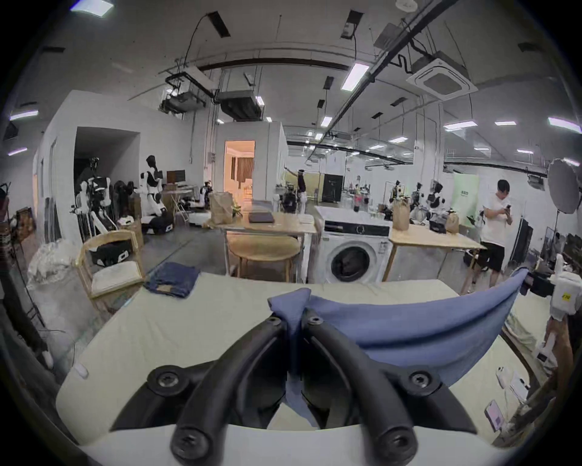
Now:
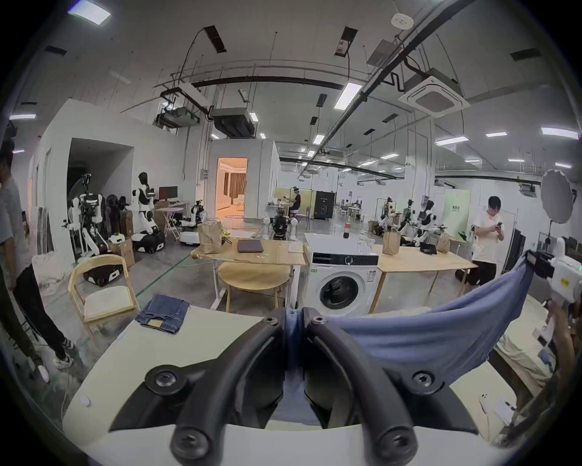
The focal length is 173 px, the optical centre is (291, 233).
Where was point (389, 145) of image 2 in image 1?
[398, 128]
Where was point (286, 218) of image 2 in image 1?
[295, 195]
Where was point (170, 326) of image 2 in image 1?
[180, 290]
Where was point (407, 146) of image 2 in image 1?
[415, 130]
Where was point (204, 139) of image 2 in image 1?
[211, 122]
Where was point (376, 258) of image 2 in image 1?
[387, 228]
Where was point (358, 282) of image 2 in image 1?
[370, 253]
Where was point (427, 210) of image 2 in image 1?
[436, 193]
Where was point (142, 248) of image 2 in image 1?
[151, 230]
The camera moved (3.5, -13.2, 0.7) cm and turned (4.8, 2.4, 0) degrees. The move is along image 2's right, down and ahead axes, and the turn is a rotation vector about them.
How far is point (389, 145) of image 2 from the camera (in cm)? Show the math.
Same point in image 1: (398, 128)
Lens distortion: too large to triangulate
Depth ≈ 619.7 cm
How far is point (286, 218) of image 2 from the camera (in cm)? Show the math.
Same point in image 1: (295, 195)
Lens distortion: small
Corrected for the turn = (295, 195) rotated by (-4.8, -2.4, 0) degrees = (288, 210)
Parallax in y = 210 − 218 = -8 px, too small to triangulate
Depth ≈ 266.4 cm
